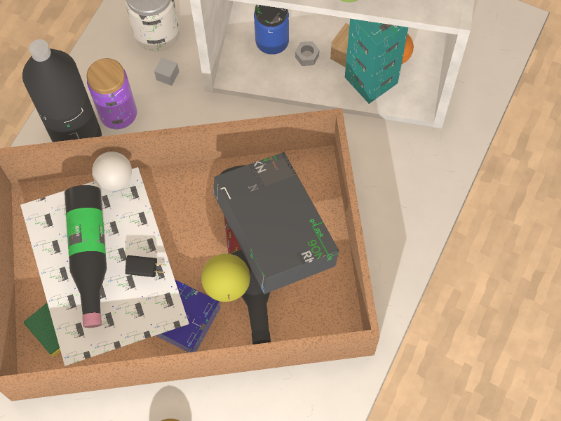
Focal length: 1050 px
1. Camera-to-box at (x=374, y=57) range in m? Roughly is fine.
1.7 meters
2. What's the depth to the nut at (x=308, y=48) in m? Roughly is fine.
1.9 meters
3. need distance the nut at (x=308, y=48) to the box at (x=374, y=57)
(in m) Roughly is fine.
0.2 meters
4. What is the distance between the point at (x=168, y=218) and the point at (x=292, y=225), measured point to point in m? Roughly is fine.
0.3 meters
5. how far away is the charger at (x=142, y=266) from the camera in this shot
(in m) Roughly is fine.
1.7 meters
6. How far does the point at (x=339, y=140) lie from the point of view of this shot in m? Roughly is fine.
1.8 meters
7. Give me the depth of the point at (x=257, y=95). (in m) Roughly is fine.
1.9 meters
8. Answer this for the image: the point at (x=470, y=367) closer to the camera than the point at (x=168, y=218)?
no
